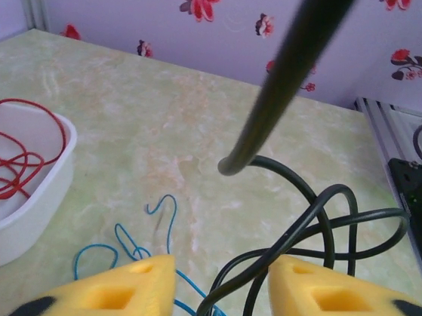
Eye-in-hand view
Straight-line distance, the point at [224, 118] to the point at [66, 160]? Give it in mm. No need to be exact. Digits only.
265

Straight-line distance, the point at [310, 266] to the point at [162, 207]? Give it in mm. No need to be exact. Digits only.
263

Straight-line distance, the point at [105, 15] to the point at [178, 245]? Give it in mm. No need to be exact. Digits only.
562

